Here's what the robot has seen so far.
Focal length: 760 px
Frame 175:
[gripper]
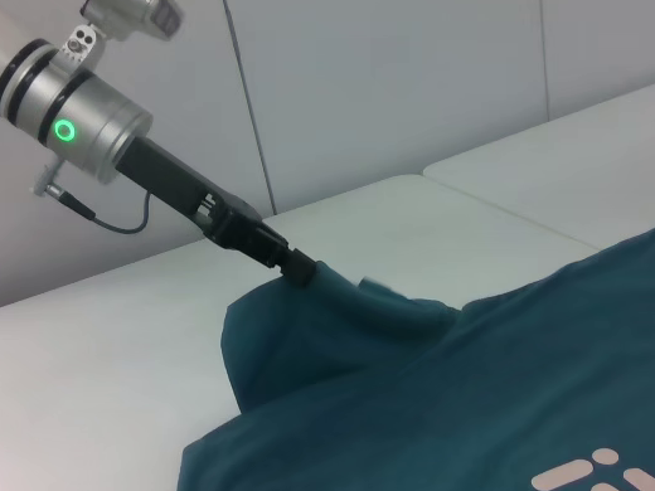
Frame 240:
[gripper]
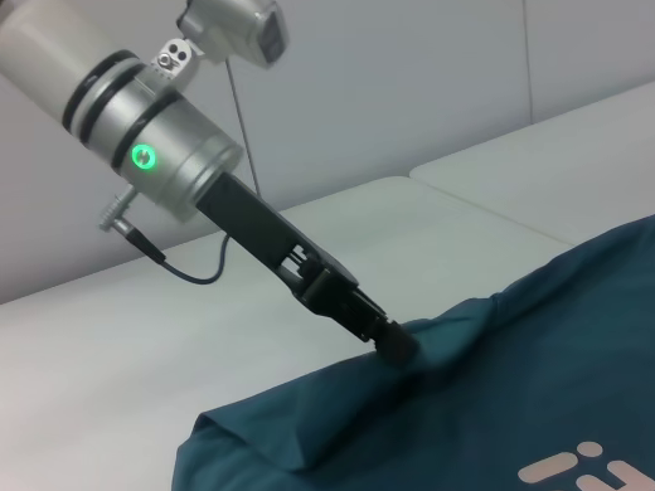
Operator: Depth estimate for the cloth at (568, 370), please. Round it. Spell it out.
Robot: Fifty-one centimetres.
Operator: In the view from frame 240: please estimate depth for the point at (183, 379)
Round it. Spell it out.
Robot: Fifty-nine centimetres.
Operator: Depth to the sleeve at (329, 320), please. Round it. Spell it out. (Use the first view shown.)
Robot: Fifty-three centimetres.
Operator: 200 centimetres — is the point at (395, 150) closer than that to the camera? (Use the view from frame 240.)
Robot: Yes.
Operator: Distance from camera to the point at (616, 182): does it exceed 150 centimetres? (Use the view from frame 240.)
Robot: No.
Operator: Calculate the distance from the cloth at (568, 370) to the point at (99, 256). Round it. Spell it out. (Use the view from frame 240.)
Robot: Fifty-four centimetres.
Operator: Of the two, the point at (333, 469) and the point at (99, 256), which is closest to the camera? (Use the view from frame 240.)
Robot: The point at (333, 469).
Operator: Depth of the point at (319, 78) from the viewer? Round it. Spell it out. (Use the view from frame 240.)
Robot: Eighty-eight centimetres.
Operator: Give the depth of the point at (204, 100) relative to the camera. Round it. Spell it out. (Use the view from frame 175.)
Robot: Eighty-three centimetres.
